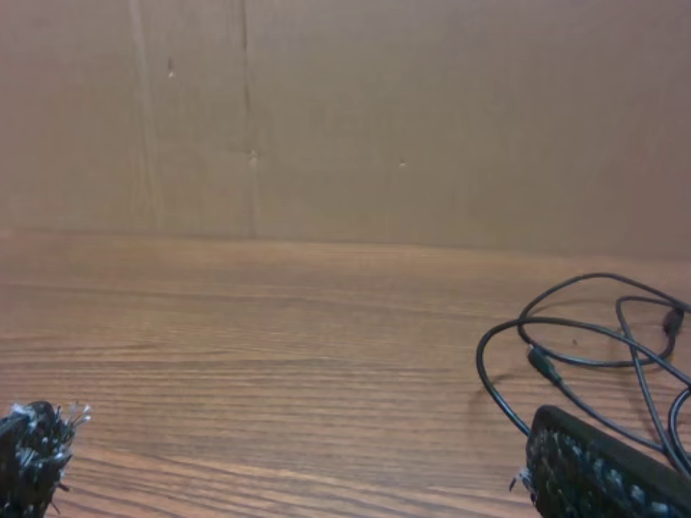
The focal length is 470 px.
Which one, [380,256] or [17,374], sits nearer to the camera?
[17,374]

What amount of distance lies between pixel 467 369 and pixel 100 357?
1.056 ft

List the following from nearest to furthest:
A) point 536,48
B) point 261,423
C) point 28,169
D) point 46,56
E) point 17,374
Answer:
point 261,423 → point 17,374 → point 536,48 → point 46,56 → point 28,169

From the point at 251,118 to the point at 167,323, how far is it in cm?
28.2

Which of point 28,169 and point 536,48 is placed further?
point 28,169

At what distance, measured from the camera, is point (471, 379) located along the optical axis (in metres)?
0.39

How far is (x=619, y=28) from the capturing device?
521mm

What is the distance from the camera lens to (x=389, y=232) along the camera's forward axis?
0.63m

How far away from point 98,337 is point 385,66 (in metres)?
0.43

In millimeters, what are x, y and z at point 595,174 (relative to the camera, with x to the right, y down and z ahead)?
(297, -101, 584)

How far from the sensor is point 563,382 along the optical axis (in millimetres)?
393

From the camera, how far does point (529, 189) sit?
59.6cm

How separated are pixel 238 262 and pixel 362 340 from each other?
220 mm

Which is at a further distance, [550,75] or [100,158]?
[100,158]

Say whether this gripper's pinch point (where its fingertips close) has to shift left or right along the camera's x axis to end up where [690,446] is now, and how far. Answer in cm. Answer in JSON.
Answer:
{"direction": "right", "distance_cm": 24.1}

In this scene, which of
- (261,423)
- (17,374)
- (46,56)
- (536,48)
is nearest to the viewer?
(261,423)

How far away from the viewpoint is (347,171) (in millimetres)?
604

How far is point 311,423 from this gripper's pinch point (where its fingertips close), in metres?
0.26

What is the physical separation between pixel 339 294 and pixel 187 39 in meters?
0.36

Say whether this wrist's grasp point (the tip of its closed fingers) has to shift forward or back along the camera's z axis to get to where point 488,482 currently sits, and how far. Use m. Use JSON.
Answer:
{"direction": "forward", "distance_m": 0.208}

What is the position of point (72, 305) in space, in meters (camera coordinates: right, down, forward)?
(-0.294, 0.051, 0.478)

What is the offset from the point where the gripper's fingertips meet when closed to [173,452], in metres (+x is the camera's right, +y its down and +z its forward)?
(-0.110, 0.099, 0.217)

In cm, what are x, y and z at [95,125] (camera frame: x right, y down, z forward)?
(-33.9, -18.1, 60.2)

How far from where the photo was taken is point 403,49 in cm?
54.3

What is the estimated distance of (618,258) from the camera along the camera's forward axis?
60.6cm

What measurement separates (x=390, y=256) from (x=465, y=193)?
0.12 m

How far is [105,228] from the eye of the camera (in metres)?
0.66
